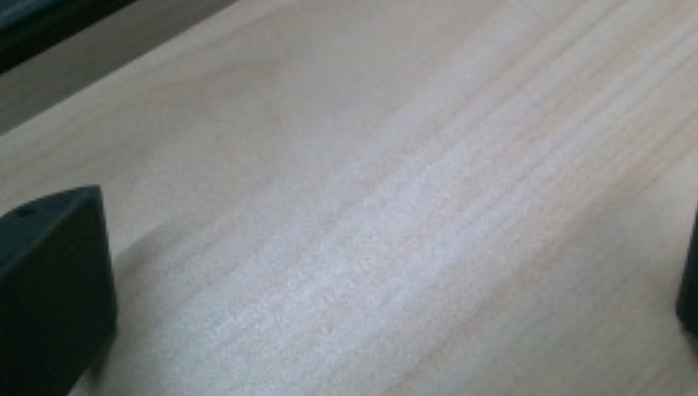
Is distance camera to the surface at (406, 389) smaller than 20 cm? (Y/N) Y
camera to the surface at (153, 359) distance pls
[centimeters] Estimated at 12.9 cm.
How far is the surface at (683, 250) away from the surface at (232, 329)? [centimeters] Approximately 10.7 cm.
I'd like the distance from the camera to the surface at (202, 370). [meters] Around 0.128 m.
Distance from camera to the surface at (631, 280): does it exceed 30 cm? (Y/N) N
